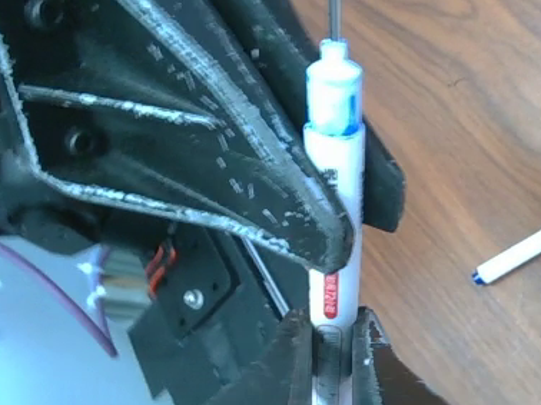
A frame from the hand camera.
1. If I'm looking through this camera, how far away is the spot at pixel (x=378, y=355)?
About 10.6 cm.
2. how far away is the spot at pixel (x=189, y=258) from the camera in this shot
Maybe 42.9 cm.
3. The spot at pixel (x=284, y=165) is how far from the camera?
Maybe 11.0 cm.
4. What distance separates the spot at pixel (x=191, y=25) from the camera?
10.8 cm.
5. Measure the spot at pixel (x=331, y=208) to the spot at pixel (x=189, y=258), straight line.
They're about 33.0 cm apart.
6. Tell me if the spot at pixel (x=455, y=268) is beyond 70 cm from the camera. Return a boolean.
False
